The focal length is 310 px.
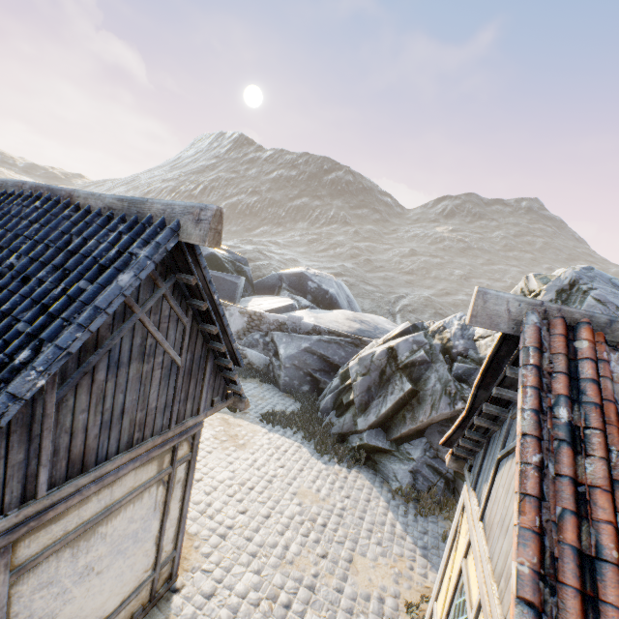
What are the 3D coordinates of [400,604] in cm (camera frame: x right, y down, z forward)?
(171, 550, 578)

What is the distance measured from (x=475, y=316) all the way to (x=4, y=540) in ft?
15.2

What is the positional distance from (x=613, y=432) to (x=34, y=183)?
6.40m

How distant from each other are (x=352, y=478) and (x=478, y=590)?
611 centimetres

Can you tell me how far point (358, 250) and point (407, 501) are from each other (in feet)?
203

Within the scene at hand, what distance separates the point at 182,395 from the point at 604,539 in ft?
14.7

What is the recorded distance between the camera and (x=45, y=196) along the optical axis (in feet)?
12.5

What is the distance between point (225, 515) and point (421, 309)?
135 feet

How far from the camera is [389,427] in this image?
33.5ft

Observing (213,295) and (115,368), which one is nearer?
(115,368)

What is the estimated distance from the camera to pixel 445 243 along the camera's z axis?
252 feet

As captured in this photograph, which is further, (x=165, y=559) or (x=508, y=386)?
(x=165, y=559)

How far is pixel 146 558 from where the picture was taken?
4.58 metres

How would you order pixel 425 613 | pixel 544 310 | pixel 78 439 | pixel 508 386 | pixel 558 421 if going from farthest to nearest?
pixel 425 613 → pixel 508 386 → pixel 78 439 → pixel 544 310 → pixel 558 421

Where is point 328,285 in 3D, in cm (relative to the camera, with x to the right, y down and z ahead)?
(156, -196, 2564)

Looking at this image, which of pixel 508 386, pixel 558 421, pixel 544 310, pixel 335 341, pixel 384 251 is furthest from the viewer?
pixel 384 251

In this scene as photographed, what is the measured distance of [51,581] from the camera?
128 inches

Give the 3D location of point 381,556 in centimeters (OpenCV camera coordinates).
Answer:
(156, 535, 670)

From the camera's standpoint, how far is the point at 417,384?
10.3 meters

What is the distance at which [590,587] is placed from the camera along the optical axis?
1.69m

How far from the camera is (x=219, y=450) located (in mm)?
9148

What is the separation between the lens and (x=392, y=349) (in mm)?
11266

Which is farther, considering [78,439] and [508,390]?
[508,390]
